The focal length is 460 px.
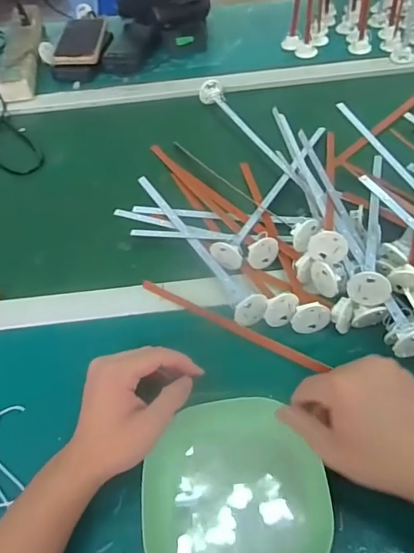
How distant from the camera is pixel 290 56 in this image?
825mm

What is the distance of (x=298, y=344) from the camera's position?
0.478 meters

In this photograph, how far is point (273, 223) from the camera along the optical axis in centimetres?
55.7

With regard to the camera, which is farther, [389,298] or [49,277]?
[49,277]

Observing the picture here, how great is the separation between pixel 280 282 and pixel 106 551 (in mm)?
297

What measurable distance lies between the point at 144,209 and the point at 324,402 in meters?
0.371

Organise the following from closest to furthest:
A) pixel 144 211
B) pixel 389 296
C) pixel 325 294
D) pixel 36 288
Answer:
pixel 389 296 < pixel 325 294 < pixel 36 288 < pixel 144 211

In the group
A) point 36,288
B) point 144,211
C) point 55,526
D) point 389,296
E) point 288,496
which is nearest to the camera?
point 55,526

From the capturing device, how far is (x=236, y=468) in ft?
1.260

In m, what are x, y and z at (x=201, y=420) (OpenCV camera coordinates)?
(-0.005, 0.129, 0.411)

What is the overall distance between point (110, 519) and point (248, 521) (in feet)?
0.375

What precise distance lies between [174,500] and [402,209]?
34.8 centimetres

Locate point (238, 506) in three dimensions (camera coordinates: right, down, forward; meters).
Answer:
(0.025, 0.185, 0.368)

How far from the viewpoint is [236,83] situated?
2.494ft

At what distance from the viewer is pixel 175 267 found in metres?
0.545

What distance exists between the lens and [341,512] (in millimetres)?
359

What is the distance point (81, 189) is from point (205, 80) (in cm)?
27.8

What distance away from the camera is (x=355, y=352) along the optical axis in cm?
44.8

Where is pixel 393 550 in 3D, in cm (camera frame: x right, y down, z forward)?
(14.2, 20.9, 34.4)

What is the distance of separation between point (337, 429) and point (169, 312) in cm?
23.3

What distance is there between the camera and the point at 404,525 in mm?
347

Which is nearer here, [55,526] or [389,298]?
[55,526]

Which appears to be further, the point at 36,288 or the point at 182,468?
the point at 36,288
